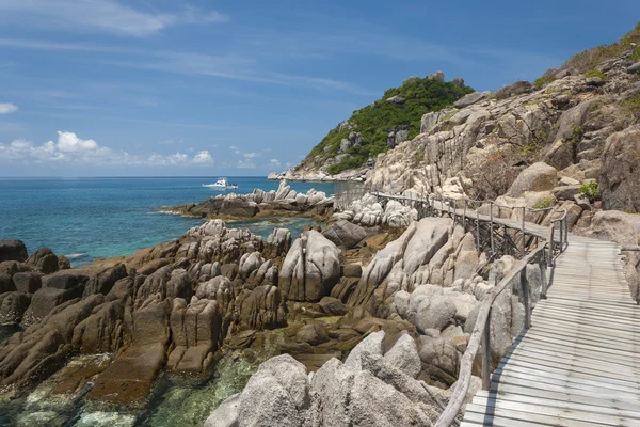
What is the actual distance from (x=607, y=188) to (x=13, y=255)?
35.2m

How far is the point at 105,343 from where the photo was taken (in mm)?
14797

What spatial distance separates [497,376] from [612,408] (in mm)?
1439

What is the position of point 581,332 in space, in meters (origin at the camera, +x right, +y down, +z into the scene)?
(5.20, 2.36, 7.96)

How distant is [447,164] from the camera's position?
48.7 meters

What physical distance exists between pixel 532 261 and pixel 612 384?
3.87 metres

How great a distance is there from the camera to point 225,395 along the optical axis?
12.0 metres

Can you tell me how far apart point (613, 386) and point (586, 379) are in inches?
13.6

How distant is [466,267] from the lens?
1944cm

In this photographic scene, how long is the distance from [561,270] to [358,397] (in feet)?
29.6

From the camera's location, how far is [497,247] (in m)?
24.3

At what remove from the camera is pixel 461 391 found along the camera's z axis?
4.14 meters

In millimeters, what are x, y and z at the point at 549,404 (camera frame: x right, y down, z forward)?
(3098, 2566, 5410)

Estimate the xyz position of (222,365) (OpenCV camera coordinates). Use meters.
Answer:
(-3.38, 5.27, 13.91)

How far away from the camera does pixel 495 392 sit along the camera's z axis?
18.9 feet

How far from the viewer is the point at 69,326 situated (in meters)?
15.0

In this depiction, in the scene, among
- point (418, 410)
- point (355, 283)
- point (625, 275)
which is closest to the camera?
point (418, 410)

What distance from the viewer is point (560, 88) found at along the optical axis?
43406 millimetres

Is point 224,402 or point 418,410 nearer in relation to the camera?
point 418,410

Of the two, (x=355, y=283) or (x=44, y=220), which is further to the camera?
(x=44, y=220)

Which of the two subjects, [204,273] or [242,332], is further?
[204,273]

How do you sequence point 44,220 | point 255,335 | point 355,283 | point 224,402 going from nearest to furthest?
point 224,402, point 255,335, point 355,283, point 44,220

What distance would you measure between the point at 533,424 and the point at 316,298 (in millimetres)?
15373
